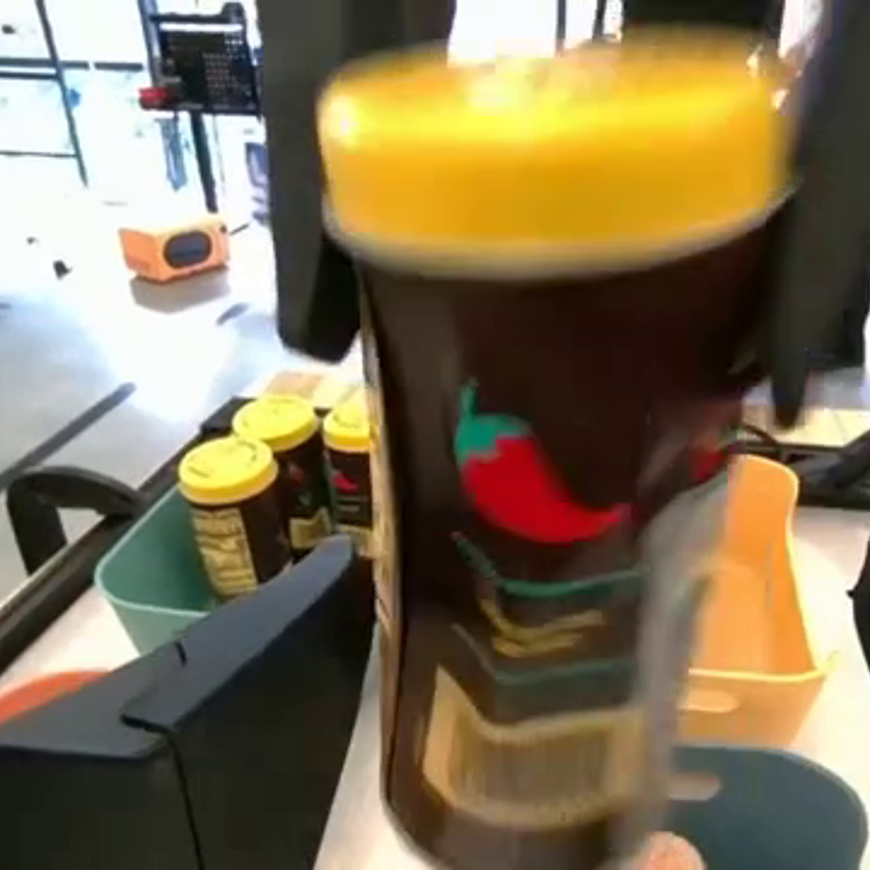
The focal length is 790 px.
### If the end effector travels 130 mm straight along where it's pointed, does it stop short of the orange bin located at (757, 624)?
yes

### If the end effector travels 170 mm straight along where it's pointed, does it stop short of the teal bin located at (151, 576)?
yes

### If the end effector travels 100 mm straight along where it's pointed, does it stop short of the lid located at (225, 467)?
yes

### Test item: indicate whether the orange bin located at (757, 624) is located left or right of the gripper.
right

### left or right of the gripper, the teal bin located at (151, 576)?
left

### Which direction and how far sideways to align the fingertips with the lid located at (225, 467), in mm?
181 mm to the left

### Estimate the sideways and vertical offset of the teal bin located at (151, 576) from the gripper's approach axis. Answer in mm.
223 mm to the left and 157 mm down

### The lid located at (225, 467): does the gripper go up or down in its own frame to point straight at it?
down

